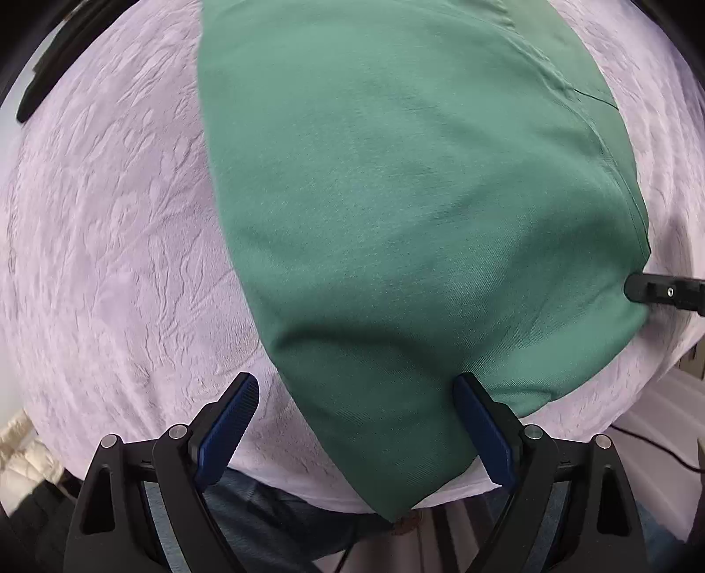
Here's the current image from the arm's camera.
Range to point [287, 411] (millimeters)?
roughly 154 mm

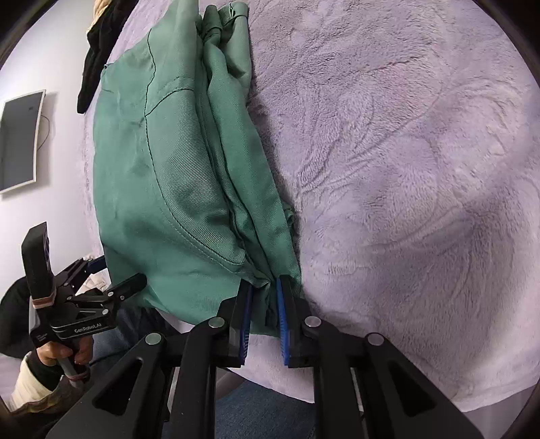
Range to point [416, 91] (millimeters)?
roughly 52 mm

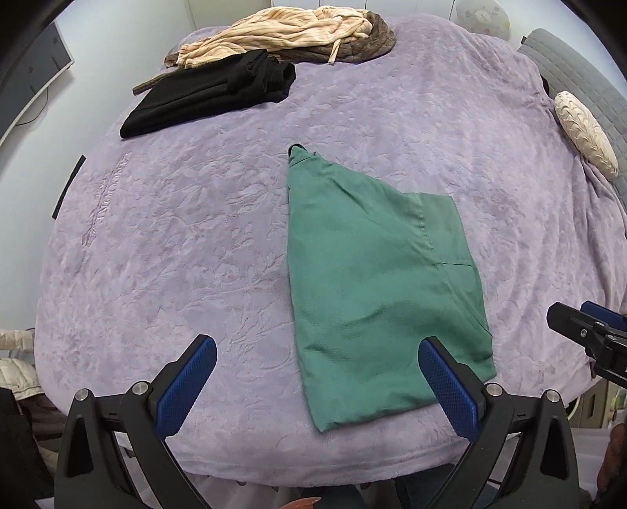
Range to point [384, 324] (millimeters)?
roughly 269 mm

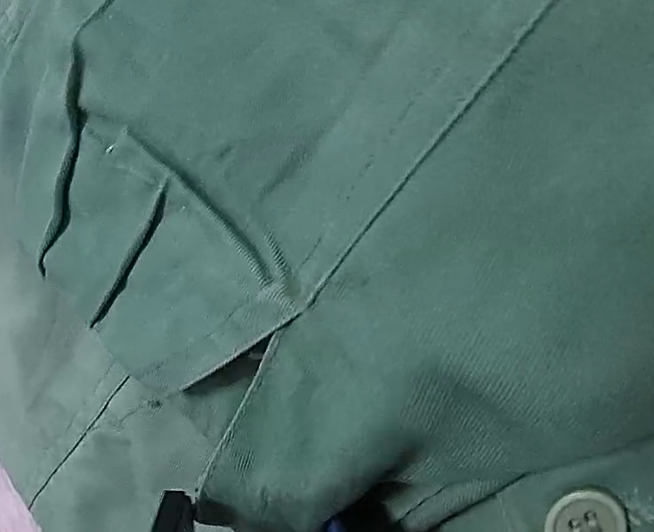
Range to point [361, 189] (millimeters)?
roughly 93 mm

